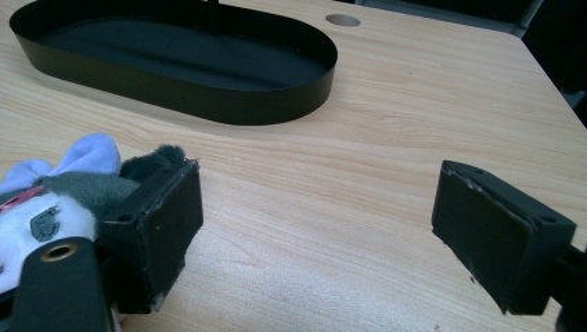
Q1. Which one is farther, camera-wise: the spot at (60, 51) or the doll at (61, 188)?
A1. The spot at (60, 51)

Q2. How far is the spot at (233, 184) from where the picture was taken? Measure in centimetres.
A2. 18.4 cm

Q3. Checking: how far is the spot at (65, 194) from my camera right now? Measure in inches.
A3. 4.1 in

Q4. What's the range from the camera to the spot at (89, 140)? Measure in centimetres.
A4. 13.4 cm

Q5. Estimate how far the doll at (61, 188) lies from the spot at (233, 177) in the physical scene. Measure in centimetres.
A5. 9.3 cm

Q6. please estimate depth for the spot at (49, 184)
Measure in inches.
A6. 4.2 in

